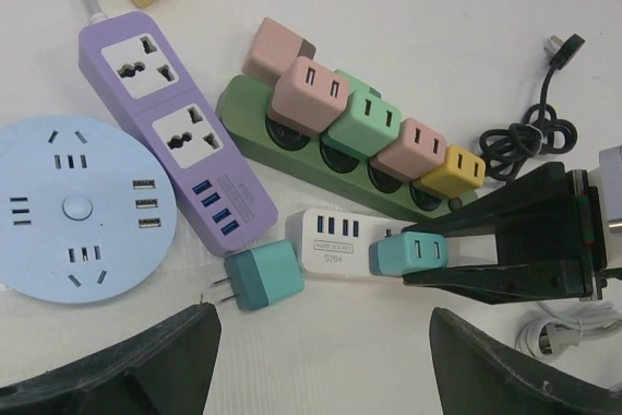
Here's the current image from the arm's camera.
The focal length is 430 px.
<question>In this image, should the gripper shift left or right to narrow the gap between itself and the yellow plug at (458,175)?
(1) left
(2) right</question>
<answer>2</answer>
<question>If the gripper moves to the left, does it get farther from the teal adapter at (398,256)?
(1) Yes
(2) No</question>
<answer>1</answer>
<question>On screen, must the yellow plug move down or up to reach the teal adapter?
(1) down
(2) up</question>
<answer>1</answer>
